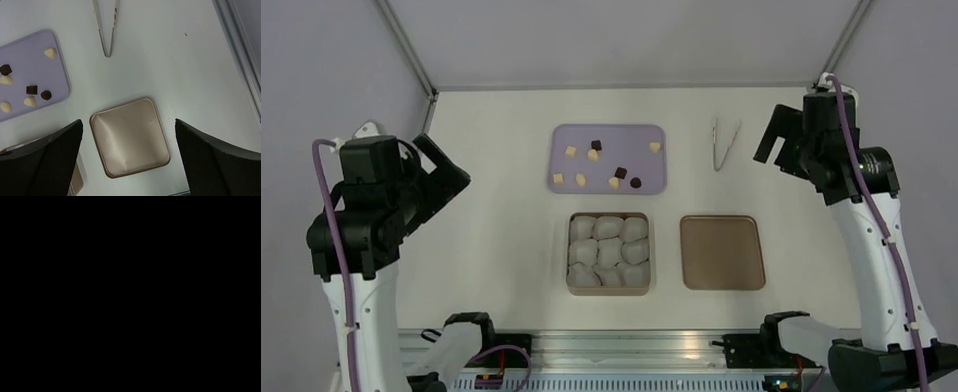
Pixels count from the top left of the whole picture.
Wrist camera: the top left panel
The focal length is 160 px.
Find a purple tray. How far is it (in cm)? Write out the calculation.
Location: (37, 69)
Endpoints: (14, 41), (37, 109)
Size in the image = √((37 - 14)² + (109 - 41)²) = 72 px
Real size ≈ 21.9 cm
Distance from the camera = focal length · real size / size in the image = 160 · 21.9 / 72 = 48.7 cm
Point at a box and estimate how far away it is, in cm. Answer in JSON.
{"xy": [78, 179], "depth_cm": 43.9}
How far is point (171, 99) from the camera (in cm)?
42.0
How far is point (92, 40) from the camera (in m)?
0.449
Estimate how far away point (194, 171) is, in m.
0.102
